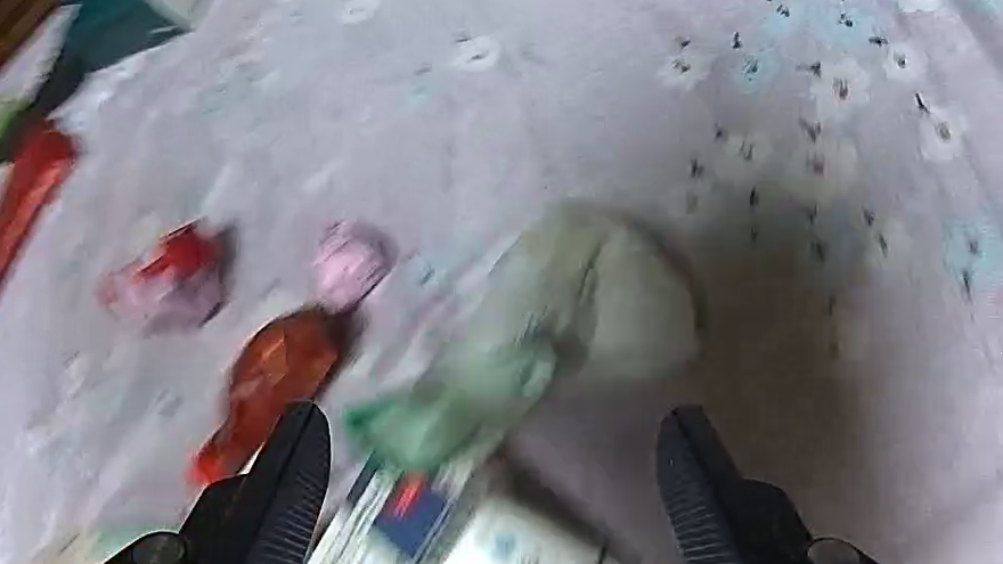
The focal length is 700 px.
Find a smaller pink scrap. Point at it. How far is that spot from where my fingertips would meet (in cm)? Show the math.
Where the fingertips would meet: pixel (496, 427), depth ≈ 12.9 cm
Smaller pink scrap: pixel (355, 258), depth ≈ 26.2 cm
Ahead = object depth - fingertip depth = 26.2 - 12.9 = 13.3 cm
Right of the fingertips ≈ -5.3 cm
Down from the fingertips ≈ -2.8 cm
Distance = √(ahead² + right² + down²) = √(13.3² + (-5.3)² + (-2.8)²) = 14.6 cm
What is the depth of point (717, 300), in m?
0.21
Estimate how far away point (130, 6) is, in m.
0.42
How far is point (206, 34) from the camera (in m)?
0.43
